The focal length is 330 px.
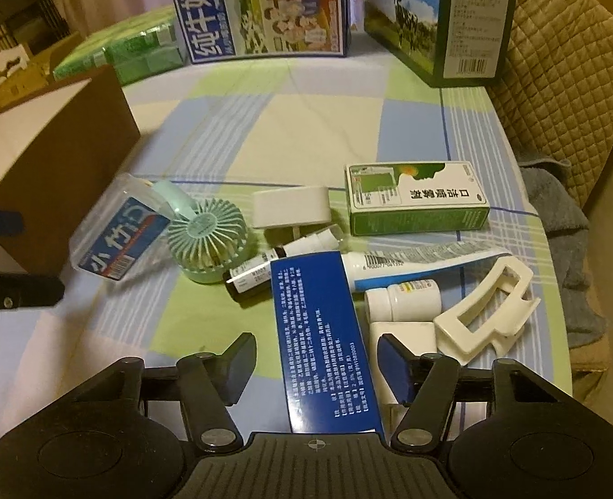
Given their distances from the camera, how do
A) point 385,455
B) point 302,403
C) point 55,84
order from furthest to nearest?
point 55,84, point 302,403, point 385,455

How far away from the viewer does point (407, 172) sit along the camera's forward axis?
0.868 feet

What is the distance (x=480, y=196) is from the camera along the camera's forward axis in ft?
0.796

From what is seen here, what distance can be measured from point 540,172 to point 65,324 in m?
0.716

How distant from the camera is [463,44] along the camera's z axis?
346 millimetres

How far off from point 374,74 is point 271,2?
19.8 centimetres

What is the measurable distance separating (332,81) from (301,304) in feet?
1.227

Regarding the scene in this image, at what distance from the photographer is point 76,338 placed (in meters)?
0.231

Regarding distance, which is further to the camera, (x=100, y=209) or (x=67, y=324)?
(x=67, y=324)

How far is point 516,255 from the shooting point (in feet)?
0.793

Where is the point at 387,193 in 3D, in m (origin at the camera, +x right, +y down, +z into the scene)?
(0.062, -0.044, 0.253)

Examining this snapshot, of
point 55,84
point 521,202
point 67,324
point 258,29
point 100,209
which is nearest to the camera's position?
point 100,209

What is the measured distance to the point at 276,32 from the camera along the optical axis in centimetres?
45.5

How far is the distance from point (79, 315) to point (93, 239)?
0.083 meters

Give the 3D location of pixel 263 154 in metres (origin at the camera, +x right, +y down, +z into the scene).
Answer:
(-0.046, -0.100, 0.342)

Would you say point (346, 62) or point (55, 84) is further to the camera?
point (346, 62)

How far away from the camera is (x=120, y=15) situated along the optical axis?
1216mm

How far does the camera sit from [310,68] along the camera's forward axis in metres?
0.458

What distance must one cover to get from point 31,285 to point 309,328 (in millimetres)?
144

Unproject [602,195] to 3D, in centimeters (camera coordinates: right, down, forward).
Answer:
(76.8, -15.0, 60.9)

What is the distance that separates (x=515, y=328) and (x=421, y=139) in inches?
9.24

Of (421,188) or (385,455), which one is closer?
(385,455)

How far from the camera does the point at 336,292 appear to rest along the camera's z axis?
0.544ft
